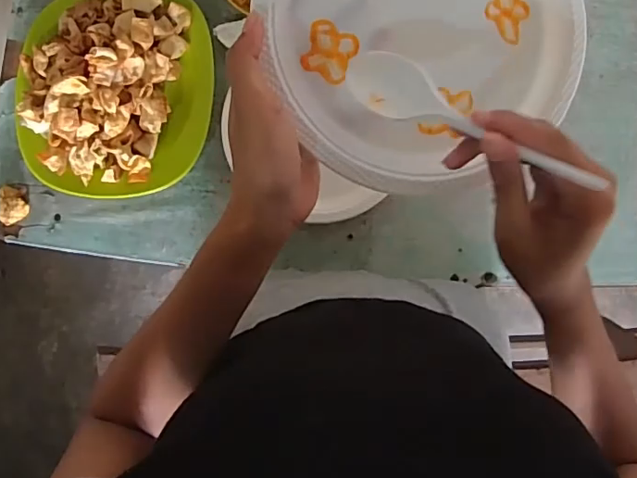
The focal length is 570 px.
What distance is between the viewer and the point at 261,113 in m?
0.288

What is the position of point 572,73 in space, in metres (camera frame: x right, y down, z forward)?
(0.159, -0.099, 0.320)

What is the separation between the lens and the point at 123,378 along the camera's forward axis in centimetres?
36.1

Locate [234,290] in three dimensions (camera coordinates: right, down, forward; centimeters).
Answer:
(-5.1, 3.2, 34.9)

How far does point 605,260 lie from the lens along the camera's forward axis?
2.080 ft

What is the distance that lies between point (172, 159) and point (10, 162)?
0.226m

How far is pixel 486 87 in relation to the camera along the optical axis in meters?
0.340

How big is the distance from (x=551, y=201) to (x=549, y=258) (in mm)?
34

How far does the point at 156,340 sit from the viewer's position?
35.3cm

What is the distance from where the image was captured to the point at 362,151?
13.09 inches

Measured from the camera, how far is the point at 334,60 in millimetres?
328

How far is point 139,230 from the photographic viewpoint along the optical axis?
65.3 cm

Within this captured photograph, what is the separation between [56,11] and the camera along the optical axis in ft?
1.963

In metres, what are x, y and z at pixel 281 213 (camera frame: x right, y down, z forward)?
(-0.020, -0.014, 0.316)
